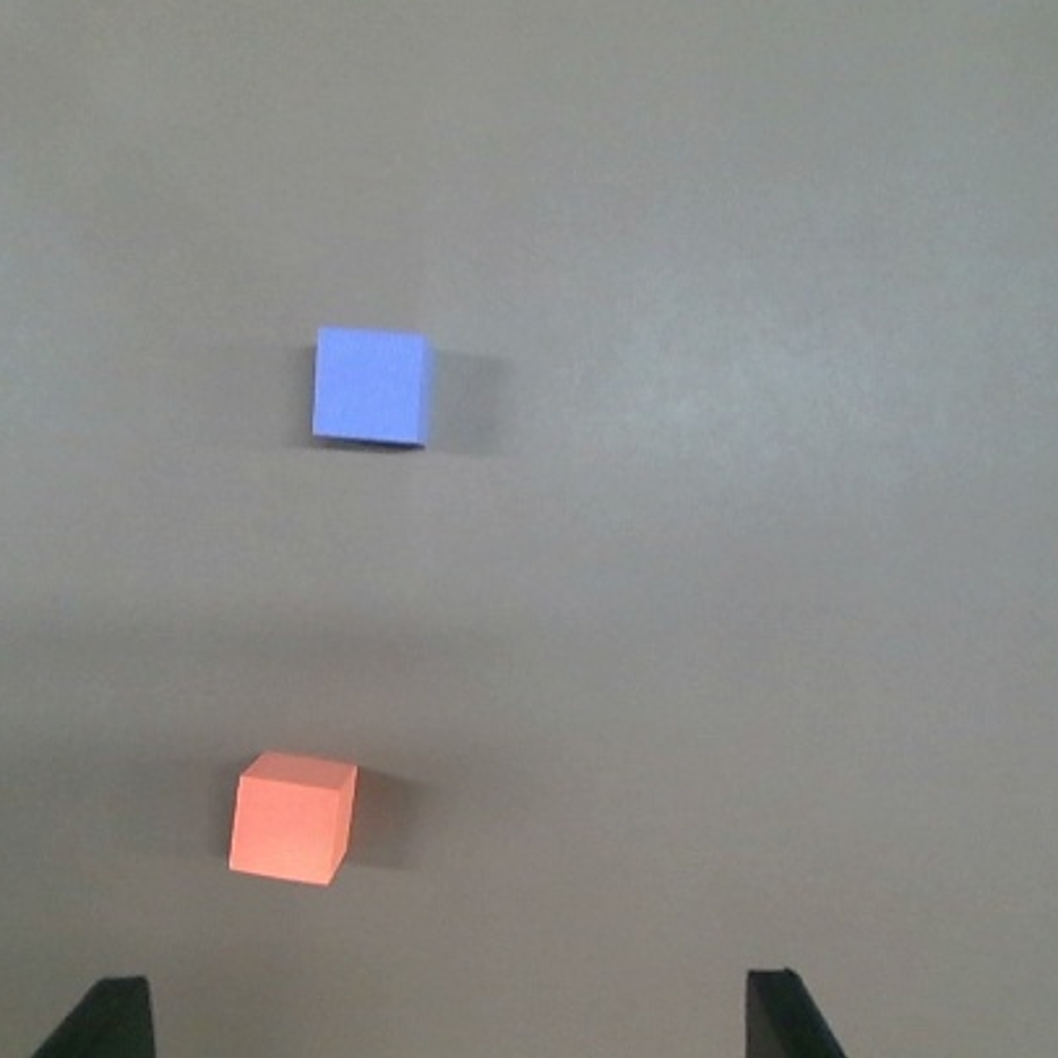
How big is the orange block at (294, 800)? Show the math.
True size ≈ 7.4 cm
Endpoints: (282, 875), (302, 757)
Size in the image = √((302 − 282)² + (875 − 757)²) = 120 px
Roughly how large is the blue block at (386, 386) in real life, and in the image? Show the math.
True size ≈ 6.4 cm
Endpoints: (317, 382), (429, 390)
Size in the image = √((429 − 317)² + (390 − 382)²) = 112 px
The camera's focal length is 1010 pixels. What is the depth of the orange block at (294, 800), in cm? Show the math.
Depth = focal length × true size ÷ size in the image = 1010 × 7.4 ÷ 120 = 62.3 cm
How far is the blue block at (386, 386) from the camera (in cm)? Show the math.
Depth = focal length × true size ÷ size in the image = 1010 × 6.4 ÷ 112 = 57.7 cm
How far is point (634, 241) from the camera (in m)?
0.612
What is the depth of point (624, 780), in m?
0.663
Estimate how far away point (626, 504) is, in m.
0.636
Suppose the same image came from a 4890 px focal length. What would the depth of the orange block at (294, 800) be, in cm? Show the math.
Depth = focal length × true size ÷ size in the image = 4890 × 7.4 ÷ 120 = 301.6 cm
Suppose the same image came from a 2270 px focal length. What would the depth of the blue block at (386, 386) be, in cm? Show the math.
Depth = focal length × true size ÷ size in the image = 2270 × 6.4 ÷ 112 = 129.7 cm
